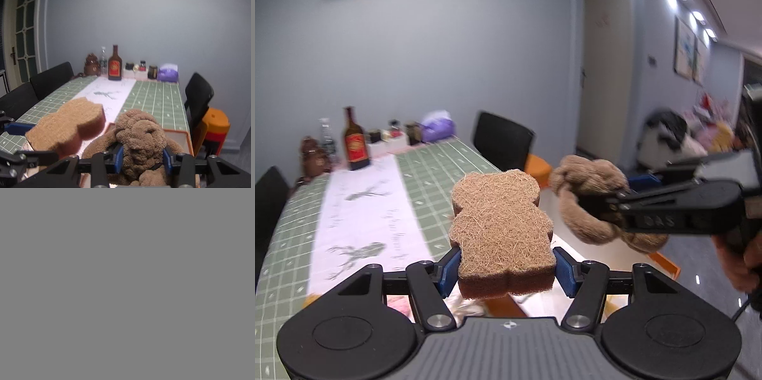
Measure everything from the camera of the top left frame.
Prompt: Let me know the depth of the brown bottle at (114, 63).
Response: It's 37.0 inches away.

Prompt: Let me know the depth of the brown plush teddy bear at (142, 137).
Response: It's 4.8 inches away.

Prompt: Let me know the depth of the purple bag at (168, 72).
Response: It's 40.0 inches away.

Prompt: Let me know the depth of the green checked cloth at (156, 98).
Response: It's 31.5 inches away.

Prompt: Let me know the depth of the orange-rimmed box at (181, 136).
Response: It's 14.9 inches away.

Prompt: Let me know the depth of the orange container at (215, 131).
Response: It's 36.6 inches away.

